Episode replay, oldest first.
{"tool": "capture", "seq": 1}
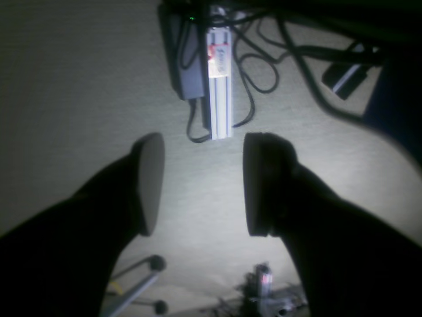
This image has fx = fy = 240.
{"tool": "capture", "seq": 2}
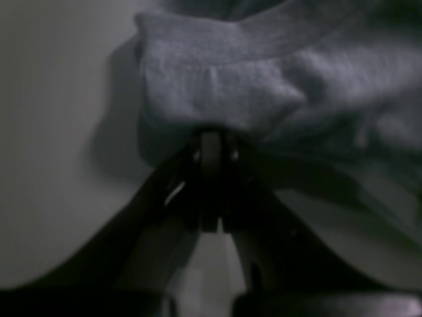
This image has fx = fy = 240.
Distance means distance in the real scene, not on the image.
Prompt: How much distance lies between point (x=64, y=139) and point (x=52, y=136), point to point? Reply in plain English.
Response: The 3D distance between point (x=64, y=139) and point (x=52, y=136) comes to 0.6 centimeters.

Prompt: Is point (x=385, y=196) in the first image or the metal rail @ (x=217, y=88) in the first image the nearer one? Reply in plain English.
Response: Point (x=385, y=196) in the first image and the metal rail @ (x=217, y=88) in the first image differ in depth, and the closer of them is the metal rail @ (x=217, y=88) in the first image.

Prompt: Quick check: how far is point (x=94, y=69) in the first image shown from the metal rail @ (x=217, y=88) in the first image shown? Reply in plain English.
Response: The metal rail @ (x=217, y=88) in the first image shown lies at a distance from point (x=94, y=69) in the first image shown of about 30.6 centimeters.

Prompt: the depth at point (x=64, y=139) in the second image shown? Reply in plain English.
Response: The depth at point (x=64, y=139) in the second image shown is 11.8 centimeters.

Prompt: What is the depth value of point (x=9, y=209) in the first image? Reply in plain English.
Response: Relative to the camera, point (x=9, y=209) in the first image sits at a depth of 75.0 centimeters.

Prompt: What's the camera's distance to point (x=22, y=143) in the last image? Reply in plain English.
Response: Seen from the camera, point (x=22, y=143) in the last image lies at a depth of 11.5 centimeters.

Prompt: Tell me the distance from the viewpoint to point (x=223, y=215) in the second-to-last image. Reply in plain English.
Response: The distance between the camera and point (x=223, y=215) in the second-to-last image comes out to 96.9 centimeters.

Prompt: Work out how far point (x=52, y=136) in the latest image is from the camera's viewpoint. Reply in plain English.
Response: Looking through the camera, point (x=52, y=136) in the latest image is about 11.7 centimeters away.

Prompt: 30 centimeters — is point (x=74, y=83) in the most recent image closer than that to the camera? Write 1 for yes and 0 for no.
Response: 1

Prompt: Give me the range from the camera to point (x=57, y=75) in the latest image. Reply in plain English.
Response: Seen from the camera, point (x=57, y=75) in the latest image lies at a depth of 11.7 centimeters.

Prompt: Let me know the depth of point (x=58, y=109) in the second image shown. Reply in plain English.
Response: From where the picture was taken, point (x=58, y=109) in the second image shown is about 11.7 centimeters away.

